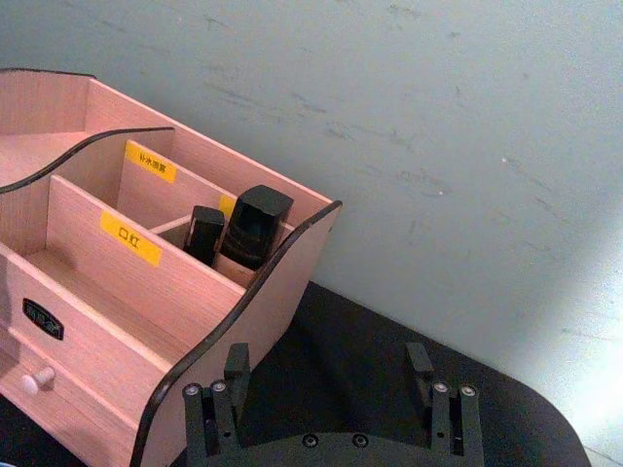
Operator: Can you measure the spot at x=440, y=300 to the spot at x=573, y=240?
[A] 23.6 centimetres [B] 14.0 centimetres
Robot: B
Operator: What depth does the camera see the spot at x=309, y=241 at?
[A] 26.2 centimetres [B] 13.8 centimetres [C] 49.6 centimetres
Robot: A
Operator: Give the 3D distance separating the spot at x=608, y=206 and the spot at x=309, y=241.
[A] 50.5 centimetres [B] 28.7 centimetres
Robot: B
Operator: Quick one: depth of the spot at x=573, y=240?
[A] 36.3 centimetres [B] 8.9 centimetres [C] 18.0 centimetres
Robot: A
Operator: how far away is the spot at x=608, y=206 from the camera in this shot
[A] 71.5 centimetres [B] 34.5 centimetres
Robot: B
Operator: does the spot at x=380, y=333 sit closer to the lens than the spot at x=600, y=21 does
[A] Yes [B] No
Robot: B
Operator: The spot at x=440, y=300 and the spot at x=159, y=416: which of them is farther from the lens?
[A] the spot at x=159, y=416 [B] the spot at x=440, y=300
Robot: B
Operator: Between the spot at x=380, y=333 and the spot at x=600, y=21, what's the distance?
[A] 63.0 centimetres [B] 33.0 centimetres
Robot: B
